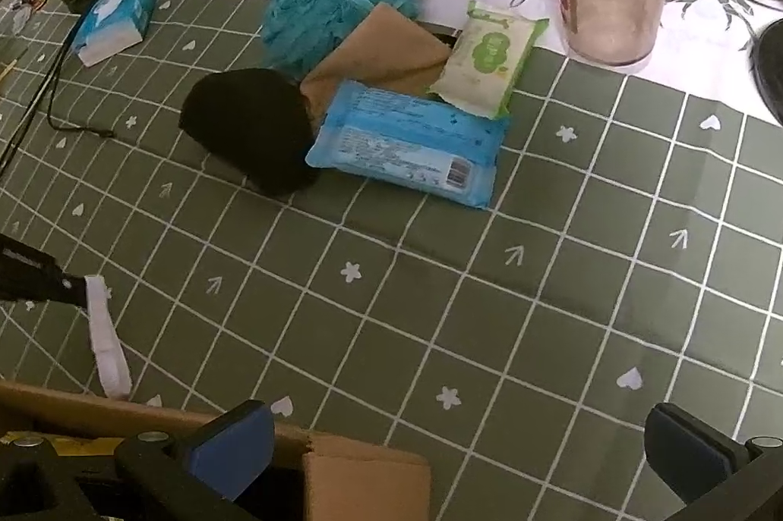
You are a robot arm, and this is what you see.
Considering only the image's vertical axis, the way the blue wipes pack located at (424, 145) lies from the small green-and-white wipes pack located at (484, 66) is down.
Carrying the cardboard box located at (365, 494) to the small green-and-white wipes pack located at (484, 66) means a horizontal move to the right in the frame.
Sliding the cardboard box located at (365, 494) over to the blue wipes pack located at (424, 145) would move it in the image in this vertical direction: up.
the blue wipes pack located at (424, 145) is the destination; in depth from the camera, the cardboard box located at (365, 494) goes farther
the small green-and-white wipes pack located at (484, 66) is the destination; in depth from the camera, the cardboard box located at (365, 494) goes farther
